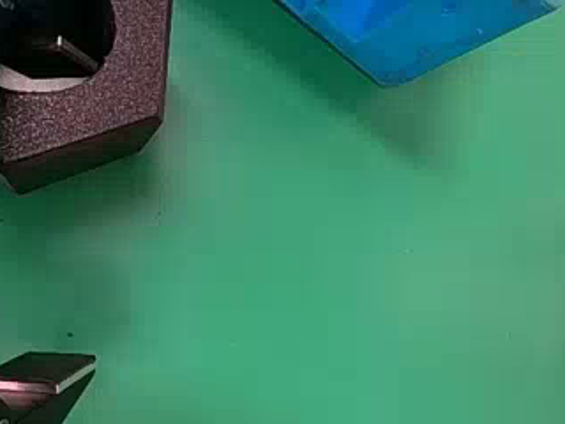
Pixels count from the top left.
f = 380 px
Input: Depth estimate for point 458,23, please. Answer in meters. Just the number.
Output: 0.184
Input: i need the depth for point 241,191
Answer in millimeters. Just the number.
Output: 198
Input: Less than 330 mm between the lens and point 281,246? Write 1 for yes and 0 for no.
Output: 1
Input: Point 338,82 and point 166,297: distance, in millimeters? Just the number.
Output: 161
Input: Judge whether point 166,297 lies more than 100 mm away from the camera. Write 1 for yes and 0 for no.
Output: 1
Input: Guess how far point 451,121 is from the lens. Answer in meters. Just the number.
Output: 0.287
